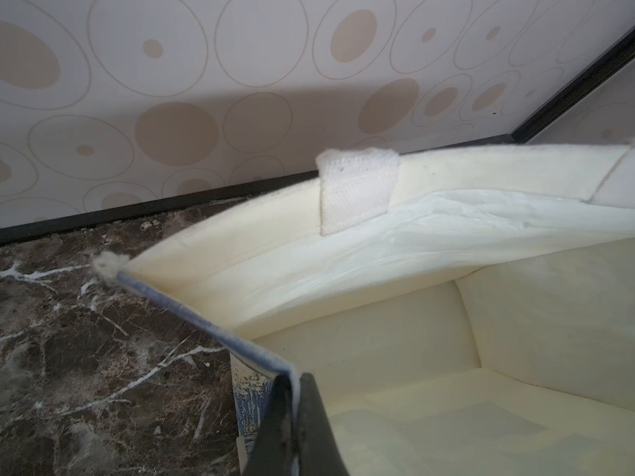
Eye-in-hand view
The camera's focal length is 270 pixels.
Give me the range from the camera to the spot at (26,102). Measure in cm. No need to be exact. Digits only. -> 24
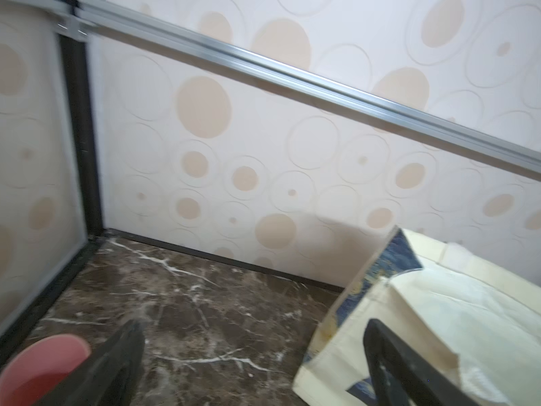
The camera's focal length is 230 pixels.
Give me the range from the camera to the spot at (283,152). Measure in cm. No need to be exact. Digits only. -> 47
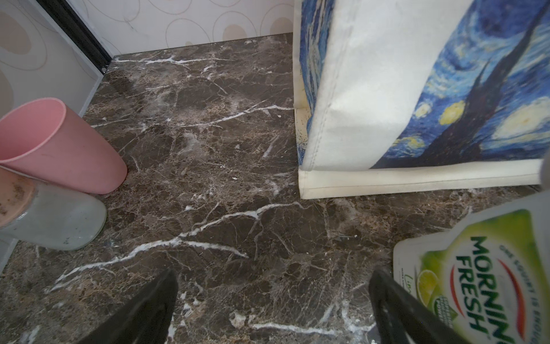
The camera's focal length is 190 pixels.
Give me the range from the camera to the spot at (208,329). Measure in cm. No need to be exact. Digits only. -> 19
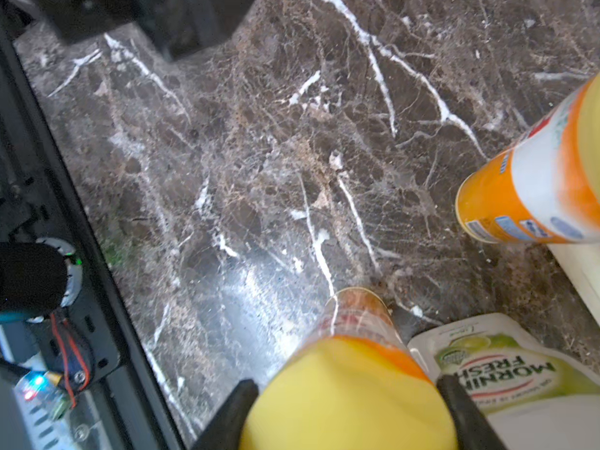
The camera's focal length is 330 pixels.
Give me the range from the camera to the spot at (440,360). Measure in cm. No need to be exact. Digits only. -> 20
